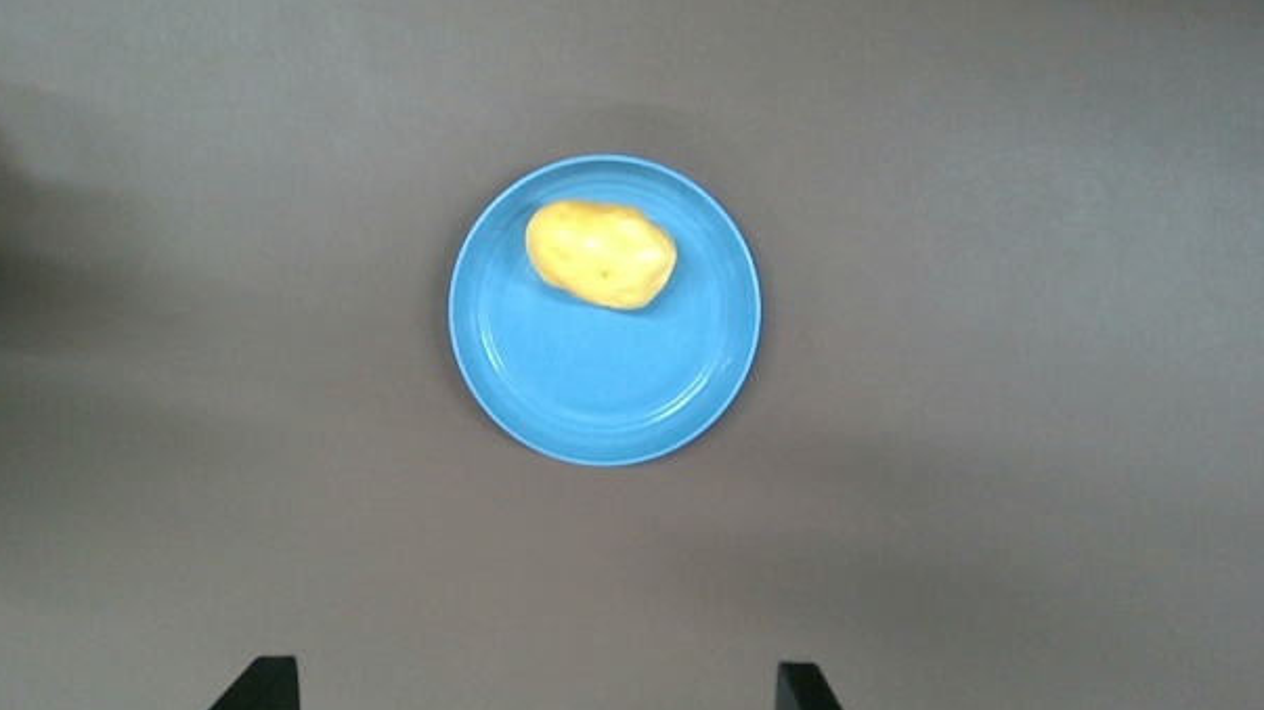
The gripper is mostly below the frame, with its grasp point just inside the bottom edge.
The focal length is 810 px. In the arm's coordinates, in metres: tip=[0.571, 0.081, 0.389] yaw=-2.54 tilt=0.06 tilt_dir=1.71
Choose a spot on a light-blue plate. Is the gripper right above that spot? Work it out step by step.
Light-blue plate: at (600, 386)
Spot straight below the gripper: (591, 377)
Error right in the picture ≈ 0.005 m
Error up in the picture ≈ -0.006 m
Picture right, in the arm's axes = (cos(yaw), sin(yaw)) = (cos(-2.54), sin(-2.54)) = (-0.824, -0.566)
Picture up, in the arm's axes = (-sin(yaw), cos(yaw)) = (0.566, -0.824)
Move = error right × picture right + error up × picture up = 0.005 × (-0.824, -0.566) + (-0.006) × (0.566, -0.824) = (-0.008, 0.002) m
Target = tip + move = (0.571, 0.081) + (-0.008, 0.002) = (0.563, 0.083) m
Distance to move = √((-0.008)² + 0.002²) = 0.008 m
Lined up (within 0.02 m)? 0.008 < 0.02, so yes
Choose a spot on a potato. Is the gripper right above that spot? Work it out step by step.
Potato: at (604, 254)
Spot straight below the gripper: (591, 377)
Error right in the picture ≈ 0.010 m
Error up in the picture ≈ 0.080 m
Picture right, in the arm's axes = (cos(yaw), sin(yaw)) = (cos(-2.54), sin(-2.54)) = (-0.824, -0.566)
Picture up, in the arm's axes = (-sin(yaw), cos(yaw)) = (0.566, -0.824)
Move = error right × picture right + error up × picture up = 0.010 × (-0.824, -0.566) + 0.080 × (0.566, -0.824) = (0.037, -0.072) m
Target = tip + move = (0.571, 0.081) + (0.037, -0.072) = (0.608, 0.009) m
Distance to move = √(0.037² + (-0.072)²) = 0.081 m
Lined up (within 0.02 m)? 0.081 ≥ 0.02, so no
